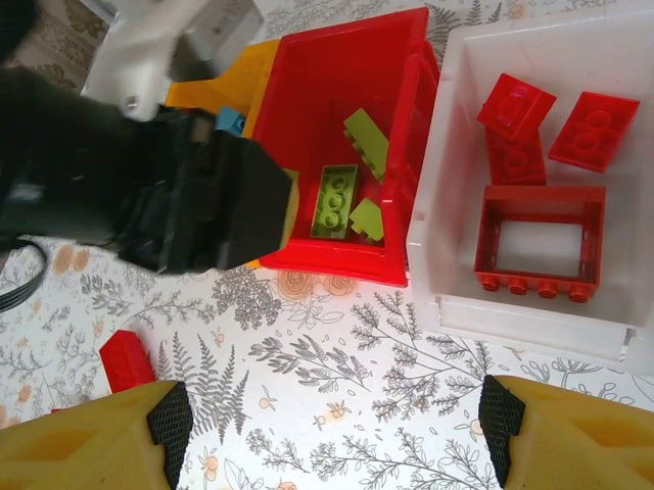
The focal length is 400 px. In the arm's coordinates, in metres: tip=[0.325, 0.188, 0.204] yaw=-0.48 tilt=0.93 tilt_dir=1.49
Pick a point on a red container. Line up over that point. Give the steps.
Red container: at (337, 267)
Spot straight below the gripper: (470, 402)
Error right in the picture: about -0.072 m
Error up in the picture: about 0.090 m
Picture right, in the arm's axes = (cos(yaw), sin(yaw)) = (cos(-0.48), sin(-0.48)) = (0.887, -0.462)
Picture up, in the arm's axes = (-sin(yaw), cos(yaw)) = (0.462, 0.887)
Move = error right * picture right + error up * picture up = -0.072 * (0.887, -0.462) + 0.090 * (0.462, 0.887) = (-0.022, 0.113) m
Target = tip + move = (0.325, 0.188) + (-0.022, 0.113) = (0.303, 0.301) m
Length of the move = sqrt((-0.022)^2 + 0.113^2) = 0.115 m
Lined up before moving (within 0.02 m)? 0.115 >= 0.02, so no
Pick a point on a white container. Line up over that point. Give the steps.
White container: at (450, 204)
Spot straight below the gripper: (470, 402)
Error right in the picture: about 0.013 m, after correcting for the viewing angle (in raw pixels, the point is left of the landing spot)
Error up in the picture: about 0.110 m
Picture right, in the arm's axes = (cos(yaw), sin(yaw)) = (cos(-0.48), sin(-0.48)) = (0.887, -0.462)
Picture up, in the arm's axes = (-sin(yaw), cos(yaw)) = (0.462, 0.887)
Move = error right * picture right + error up * picture up = 0.013 * (0.887, -0.462) + 0.110 * (0.462, 0.887) = (0.062, 0.092) m
Target = tip + move = (0.325, 0.188) + (0.062, 0.092) = (0.387, 0.280) m
Length of the move = sqrt(0.062^2 + 0.092^2) = 0.111 m
Lined up before moving (within 0.02 m)? 0.111 >= 0.02, so no
